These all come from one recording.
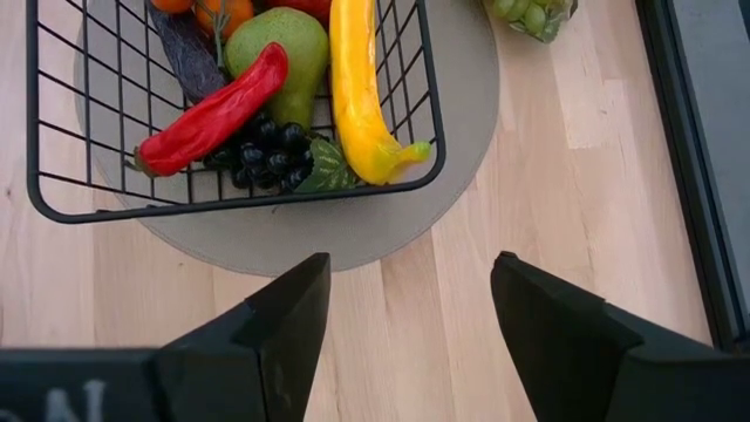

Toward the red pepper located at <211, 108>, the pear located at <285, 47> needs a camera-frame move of 4.6 centimeters to the left, 5.0 centimeters down and 1.8 centimeters back.
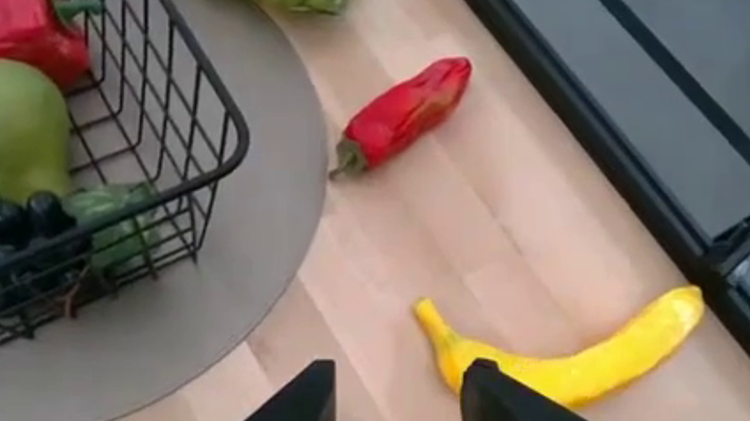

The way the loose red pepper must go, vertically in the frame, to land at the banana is down.
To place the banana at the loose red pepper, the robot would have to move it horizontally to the left in the image.
